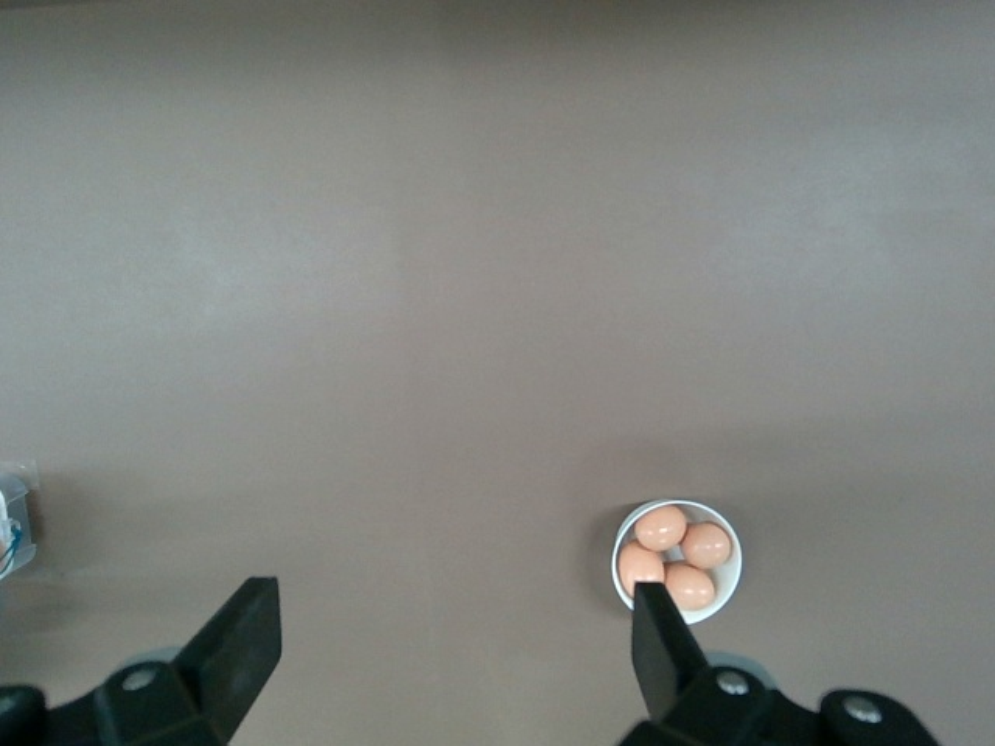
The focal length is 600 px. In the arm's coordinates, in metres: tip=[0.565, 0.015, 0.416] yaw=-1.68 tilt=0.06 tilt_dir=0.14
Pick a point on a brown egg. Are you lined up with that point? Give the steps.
Brown egg: at (641, 566)
Where the gripper would land: (492, 411)
Gap right in the image ≈ 0.133 m
Gap up in the image ≈ -0.137 m
Image right, in the arm's axes = (cos(yaw), sin(yaw)) = (cos(-1.68), sin(-1.68)) = (-0.109, -0.994)
Image up, in the arm's axes = (-sin(yaw), cos(yaw)) = (0.994, -0.109)
Move = gap right · image right + gap up · image up = 0.133 · (-0.109, -0.994) + (-0.137) · (0.994, -0.109) = (-0.151, -0.117) m
New position = tip + move = (0.565, 0.015) + (-0.151, -0.117) = (0.414, -0.102) m
Distance to move = √((-0.151)² + (-0.117)²) = 0.191 m
Lined up (within 0.02 m)? 0.191 ≥ 0.02, so no
